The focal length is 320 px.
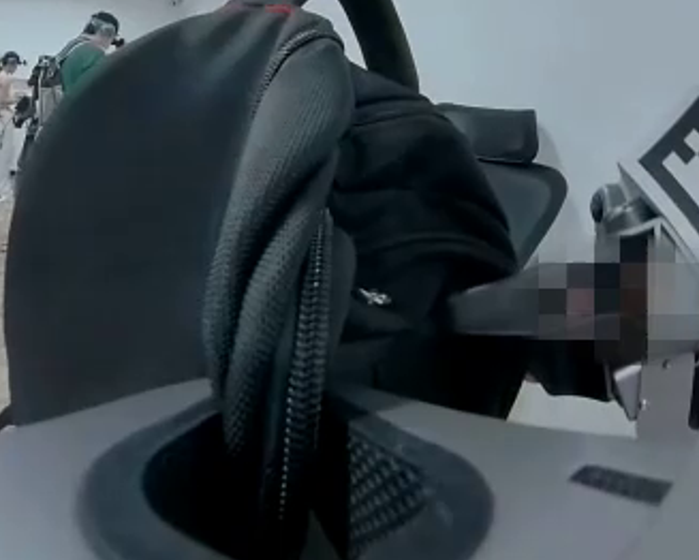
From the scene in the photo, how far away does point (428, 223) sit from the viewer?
0.199m

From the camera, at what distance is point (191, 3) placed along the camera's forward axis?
9.370 ft

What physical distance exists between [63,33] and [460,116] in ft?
15.574

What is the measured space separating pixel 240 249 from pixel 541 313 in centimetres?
15.6

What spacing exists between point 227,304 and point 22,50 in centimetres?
498.2

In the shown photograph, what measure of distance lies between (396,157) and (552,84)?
0.911 m

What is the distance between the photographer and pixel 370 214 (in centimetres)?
18.7

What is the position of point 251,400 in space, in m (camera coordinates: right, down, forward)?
(-0.025, 0.033, 0.082)

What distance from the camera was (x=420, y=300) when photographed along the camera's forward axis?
0.207m

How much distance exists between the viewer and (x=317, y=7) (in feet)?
4.388

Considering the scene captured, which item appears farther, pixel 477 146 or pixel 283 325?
pixel 477 146

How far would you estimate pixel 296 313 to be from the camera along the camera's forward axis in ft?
0.289

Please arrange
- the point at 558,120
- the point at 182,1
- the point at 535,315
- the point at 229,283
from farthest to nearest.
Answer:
the point at 182,1
the point at 558,120
the point at 535,315
the point at 229,283

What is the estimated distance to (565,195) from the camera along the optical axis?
29.04 inches

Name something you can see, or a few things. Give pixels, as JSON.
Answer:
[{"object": "backpack", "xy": [140, 212]}]

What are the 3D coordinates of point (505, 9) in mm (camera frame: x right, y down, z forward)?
(537, -794, 778)

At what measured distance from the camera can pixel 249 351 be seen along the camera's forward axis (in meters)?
0.082
